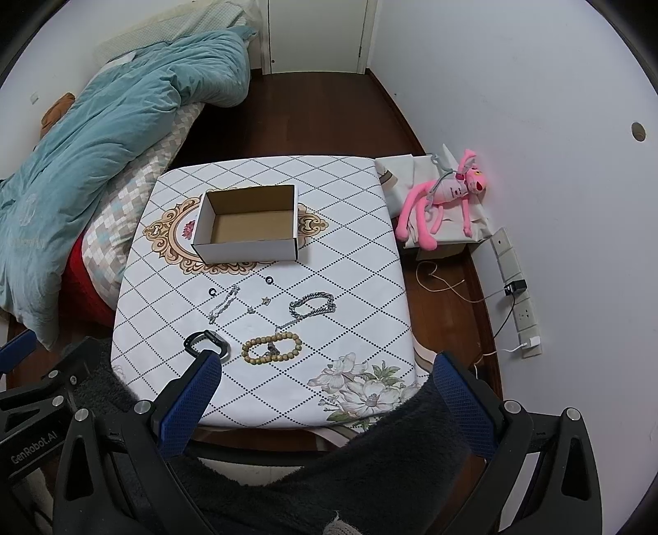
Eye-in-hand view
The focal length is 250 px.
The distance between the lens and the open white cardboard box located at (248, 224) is forty-eight centimetres.
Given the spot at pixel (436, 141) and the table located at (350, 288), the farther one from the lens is the spot at pixel (436, 141).
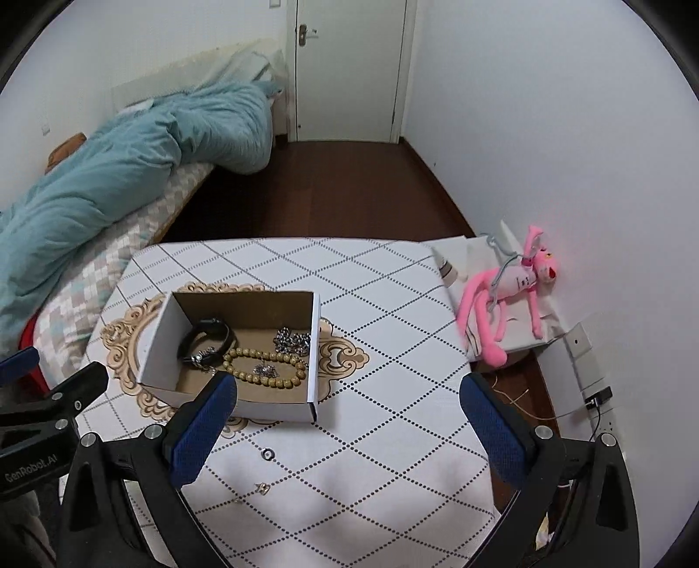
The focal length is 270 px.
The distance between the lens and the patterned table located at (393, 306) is thirty-seven centimetres.
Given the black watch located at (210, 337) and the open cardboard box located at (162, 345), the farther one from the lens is the black watch.
